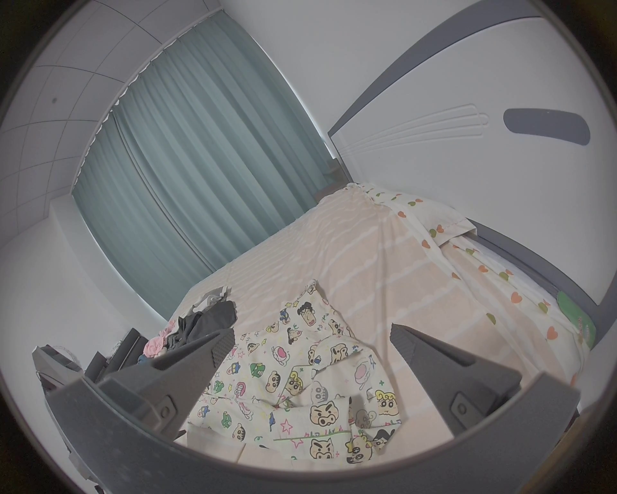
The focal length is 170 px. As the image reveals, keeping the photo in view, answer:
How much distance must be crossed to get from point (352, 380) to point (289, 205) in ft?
5.003

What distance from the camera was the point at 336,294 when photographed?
39.5cm

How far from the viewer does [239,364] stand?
0.404m

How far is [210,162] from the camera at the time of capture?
131.3 centimetres

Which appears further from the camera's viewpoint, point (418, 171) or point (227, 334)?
point (418, 171)

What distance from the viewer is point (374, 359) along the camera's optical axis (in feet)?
0.752

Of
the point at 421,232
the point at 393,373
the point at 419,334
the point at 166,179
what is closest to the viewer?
the point at 419,334

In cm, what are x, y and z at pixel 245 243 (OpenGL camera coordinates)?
(-65.8, 4.0, -168.4)

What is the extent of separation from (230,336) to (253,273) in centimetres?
90.9

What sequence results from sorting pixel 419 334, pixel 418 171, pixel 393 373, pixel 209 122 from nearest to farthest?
1. pixel 419 334
2. pixel 393 373
3. pixel 418 171
4. pixel 209 122

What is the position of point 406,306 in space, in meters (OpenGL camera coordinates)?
(0.187, -0.113, -0.278)

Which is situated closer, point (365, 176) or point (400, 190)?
point (400, 190)

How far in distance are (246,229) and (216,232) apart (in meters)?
0.331

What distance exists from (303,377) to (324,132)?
59.73 inches

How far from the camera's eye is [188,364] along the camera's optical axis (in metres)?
0.048

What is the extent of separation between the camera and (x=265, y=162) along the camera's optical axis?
1.396m

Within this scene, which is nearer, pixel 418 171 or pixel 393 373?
pixel 393 373

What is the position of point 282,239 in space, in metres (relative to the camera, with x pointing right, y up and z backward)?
(-0.173, 0.050, -1.127)

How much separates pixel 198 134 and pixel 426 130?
176.0 cm

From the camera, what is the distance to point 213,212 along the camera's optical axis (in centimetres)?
151.3

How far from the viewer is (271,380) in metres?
0.313

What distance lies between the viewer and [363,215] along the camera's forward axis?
51.5 centimetres

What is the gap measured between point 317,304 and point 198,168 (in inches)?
65.47
